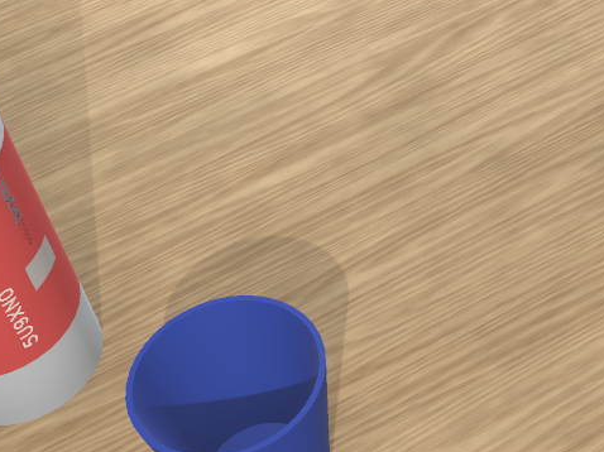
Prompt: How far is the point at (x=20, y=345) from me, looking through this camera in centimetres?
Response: The camera depth at the point at (x=20, y=345) is 68.0 cm.

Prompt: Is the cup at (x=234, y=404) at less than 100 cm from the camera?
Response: yes

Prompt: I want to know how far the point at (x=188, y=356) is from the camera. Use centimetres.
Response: In this image, the depth of the point at (x=188, y=356) is roughly 64.2 cm.

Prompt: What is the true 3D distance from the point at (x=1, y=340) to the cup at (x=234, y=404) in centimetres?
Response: The direct distance between the point at (x=1, y=340) and the cup at (x=234, y=404) works out to 11.9 cm.

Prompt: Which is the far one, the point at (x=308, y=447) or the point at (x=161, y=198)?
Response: Given the point at (x=308, y=447) and the point at (x=161, y=198), the farther one from the lens is the point at (x=161, y=198).

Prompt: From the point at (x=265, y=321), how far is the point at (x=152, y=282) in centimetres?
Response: The segment joining the point at (x=265, y=321) and the point at (x=152, y=282) has a length of 15.0 cm.

